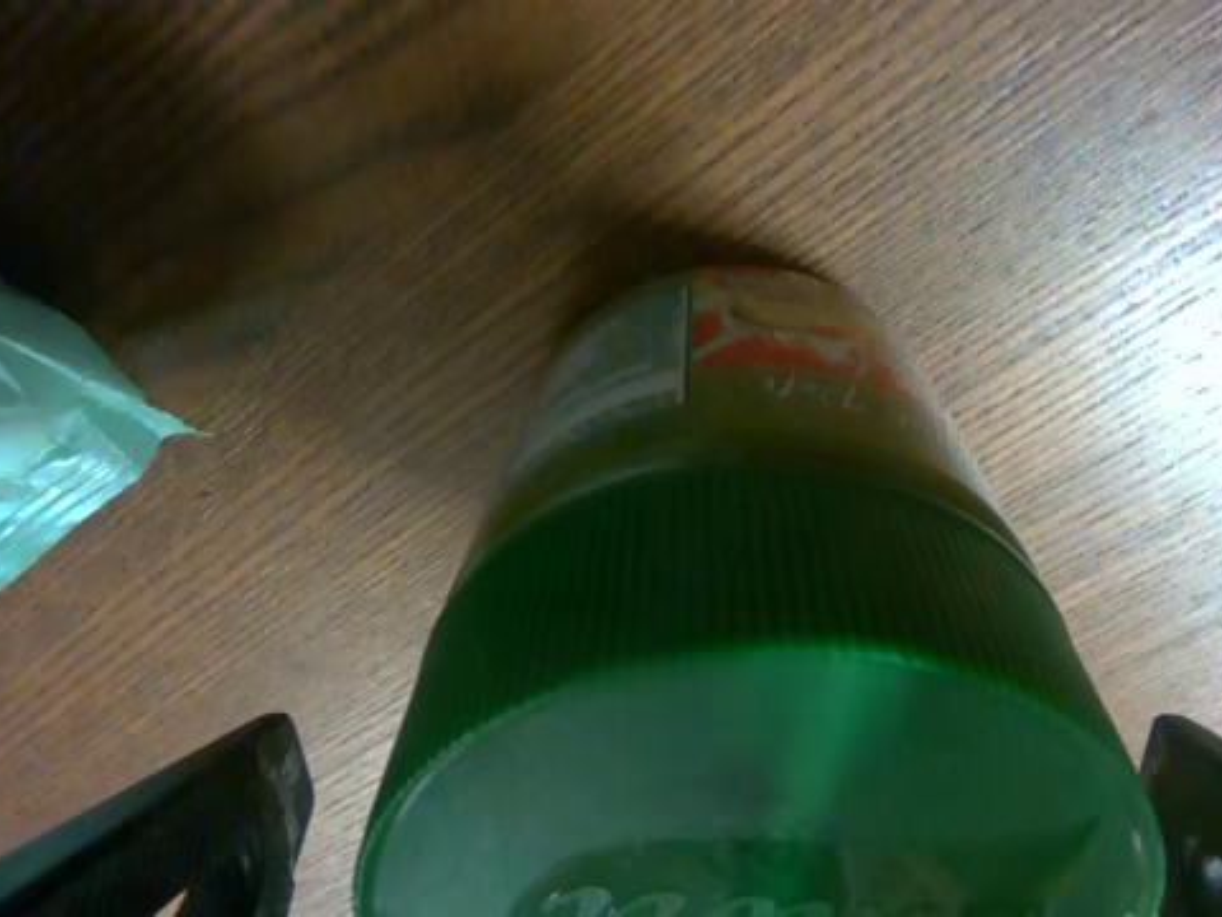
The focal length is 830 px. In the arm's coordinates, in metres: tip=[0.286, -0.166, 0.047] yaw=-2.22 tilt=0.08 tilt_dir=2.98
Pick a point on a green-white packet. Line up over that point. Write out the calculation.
Green-white packet: pixel (39, 429)
Spot straight below the gripper: (715, 497)
Offset right in the image: about -0.088 m
Offset up in the image: about 0.028 m
Image right, in the arm's axes = (cos(yaw), sin(yaw)) = (cos(-2.22), sin(-2.22)) = (-0.605, -0.797)
Image up, in the arm's axes = (-sin(yaw), cos(yaw)) = (0.797, -0.605)
Move = offset right * image right + offset up * image up = -0.088 * (-0.605, -0.797) + 0.028 * (0.797, -0.605) = (0.076, 0.053) m
Goal = tip + move = (0.286, -0.166) + (0.076, 0.053) = (0.362, -0.113) m
Distance to move = sqrt(0.076^2 + 0.053^2) = 0.093 m
Lined up already (within 0.02 m)? 0.093 >= 0.02, so no
